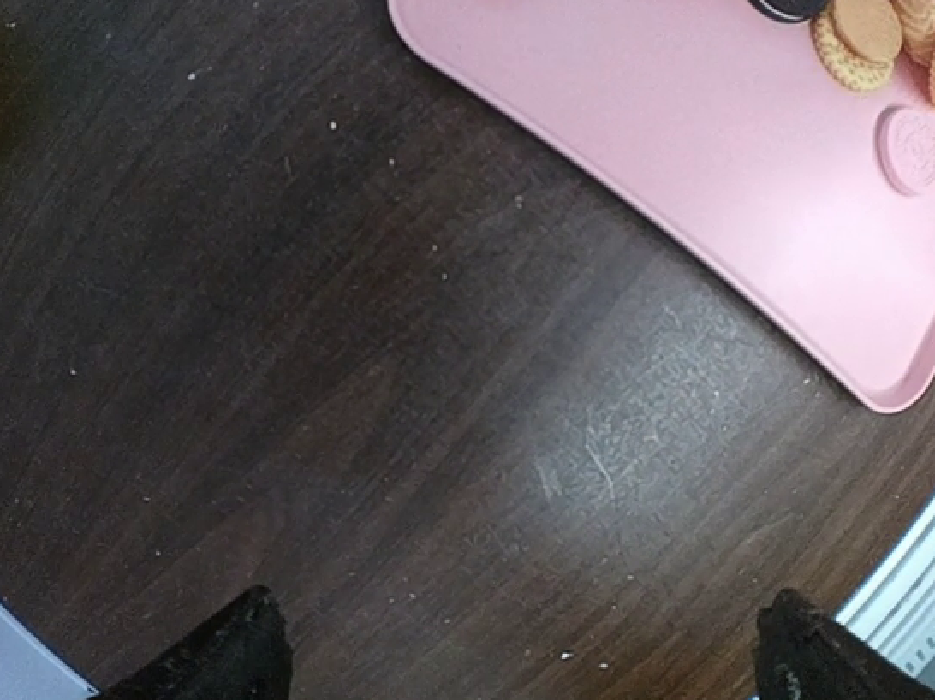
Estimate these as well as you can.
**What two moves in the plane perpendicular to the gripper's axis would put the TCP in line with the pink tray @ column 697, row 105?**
You'd move 71 millimetres to the right and 83 millimetres up.

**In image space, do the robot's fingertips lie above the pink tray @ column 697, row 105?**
No.

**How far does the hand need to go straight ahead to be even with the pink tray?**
Roughly 170 millimetres ahead of the tips.

